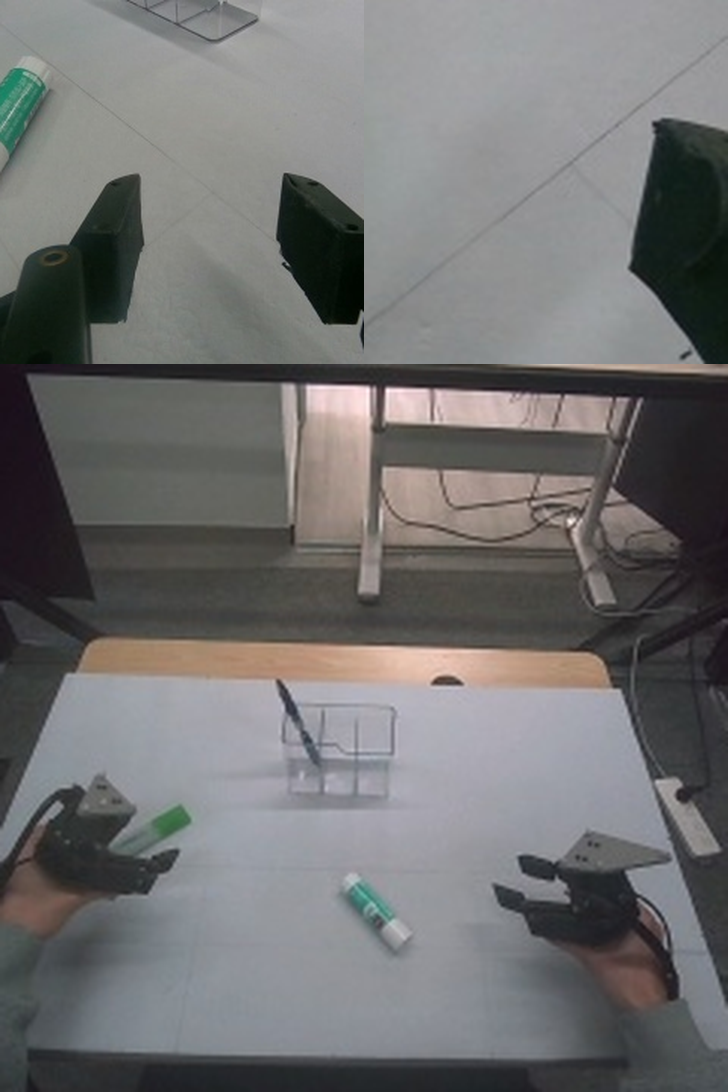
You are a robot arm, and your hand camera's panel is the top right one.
A string stretched from the point at x=377, y=243 to the point at x=502, y=56 would measure 0.063 m.
A string stretched from the point at x=662, y=104 to the point at x=480, y=44 would measure 0.050 m.
A string stretched from the point at x=638, y=177 to the point at x=450, y=322 would measure 0.060 m.
Checking the point at x=450, y=322 against the point at x=662, y=104, the farther from the camera turns out to be the point at x=662, y=104.
The distance from the camera to the point at x=502, y=56 is 0.183 m.
The camera sees the point at x=374, y=326 at a depth of 0.147 m.
From the look of it, the point at x=377, y=243 is 0.156 m from the camera.
